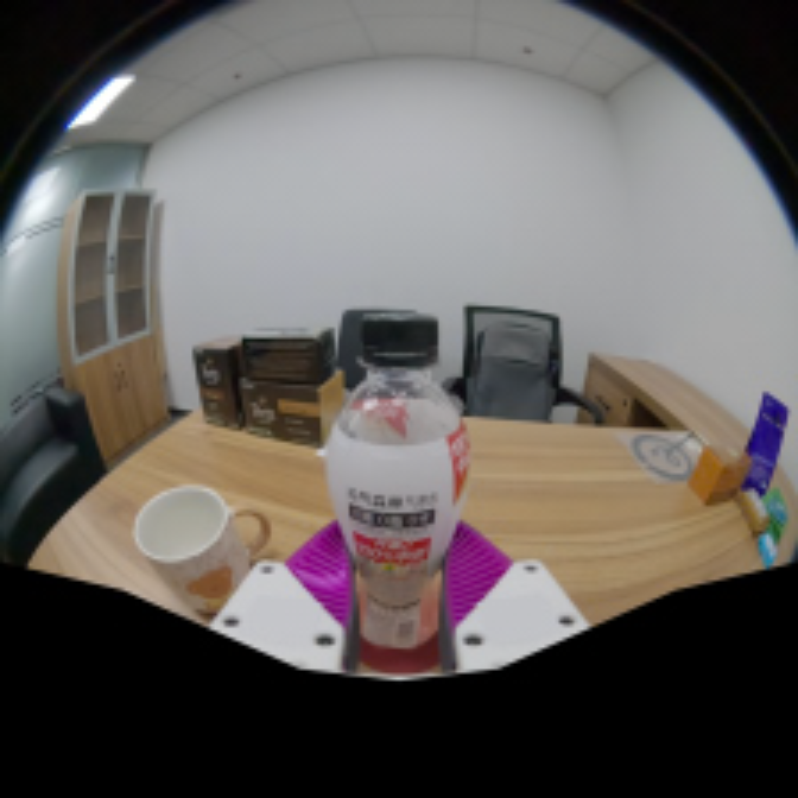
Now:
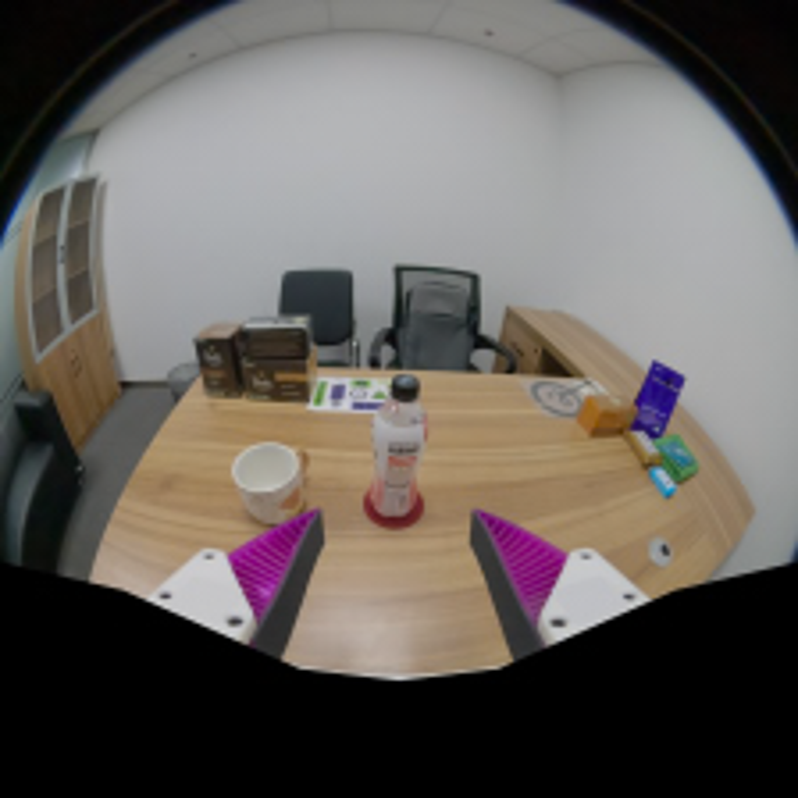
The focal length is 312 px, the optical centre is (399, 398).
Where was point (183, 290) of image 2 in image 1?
[240, 323]
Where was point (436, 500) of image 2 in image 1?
hidden
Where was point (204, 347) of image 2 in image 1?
[202, 360]
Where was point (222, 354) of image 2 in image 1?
[220, 370]
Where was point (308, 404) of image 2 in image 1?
[320, 449]
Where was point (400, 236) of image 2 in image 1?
[472, 277]
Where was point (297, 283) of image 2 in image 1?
[357, 322]
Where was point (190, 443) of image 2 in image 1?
[160, 471]
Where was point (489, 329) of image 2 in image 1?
[572, 381]
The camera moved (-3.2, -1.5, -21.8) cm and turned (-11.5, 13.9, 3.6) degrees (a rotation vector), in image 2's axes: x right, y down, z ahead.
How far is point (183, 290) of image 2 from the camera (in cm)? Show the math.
Match in image 1: (240, 323)
Lens distortion: too large to triangulate
Depth ≈ 155.6 cm
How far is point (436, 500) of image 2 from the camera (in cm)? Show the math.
Match in image 1: hidden, so can't triangulate
Depth ≈ 46.1 cm
